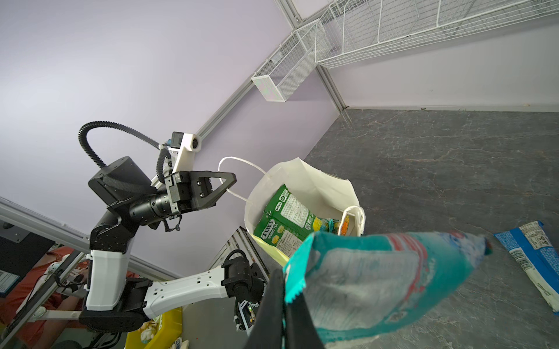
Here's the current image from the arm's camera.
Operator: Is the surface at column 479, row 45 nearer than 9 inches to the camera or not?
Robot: nope
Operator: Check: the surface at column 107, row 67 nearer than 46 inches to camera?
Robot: yep
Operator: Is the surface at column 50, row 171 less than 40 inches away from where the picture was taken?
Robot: yep
